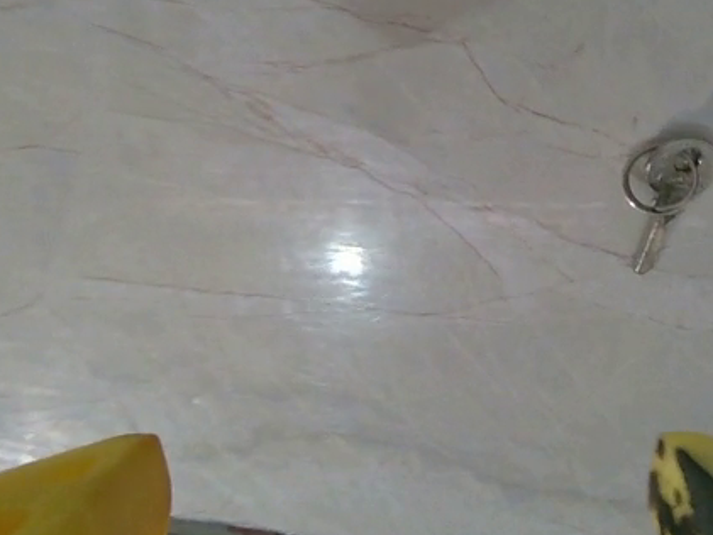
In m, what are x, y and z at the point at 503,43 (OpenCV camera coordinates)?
(0.030, -0.046, 0.132)

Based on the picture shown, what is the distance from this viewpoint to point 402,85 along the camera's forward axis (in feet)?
0.464

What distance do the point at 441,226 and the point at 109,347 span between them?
0.353 feet

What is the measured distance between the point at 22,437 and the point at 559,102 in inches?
7.95

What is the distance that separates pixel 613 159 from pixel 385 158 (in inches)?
1.98

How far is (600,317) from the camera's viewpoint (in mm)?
159

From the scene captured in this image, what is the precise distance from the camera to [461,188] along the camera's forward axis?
0.151 meters

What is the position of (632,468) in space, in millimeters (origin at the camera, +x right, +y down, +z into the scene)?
(75, 55, 181)

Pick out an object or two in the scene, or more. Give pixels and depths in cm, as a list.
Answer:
- key [659,190]: 14.0 cm

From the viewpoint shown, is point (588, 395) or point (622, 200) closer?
point (622, 200)

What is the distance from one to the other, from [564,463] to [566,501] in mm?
15

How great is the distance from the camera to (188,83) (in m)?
0.153

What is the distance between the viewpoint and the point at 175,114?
0.517 ft

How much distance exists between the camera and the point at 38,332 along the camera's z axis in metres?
0.205

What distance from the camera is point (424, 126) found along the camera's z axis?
145mm

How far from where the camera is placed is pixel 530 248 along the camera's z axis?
0.154 meters

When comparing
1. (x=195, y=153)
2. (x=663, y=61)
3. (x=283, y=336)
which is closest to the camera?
(x=663, y=61)

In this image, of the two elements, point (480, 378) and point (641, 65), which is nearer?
point (641, 65)
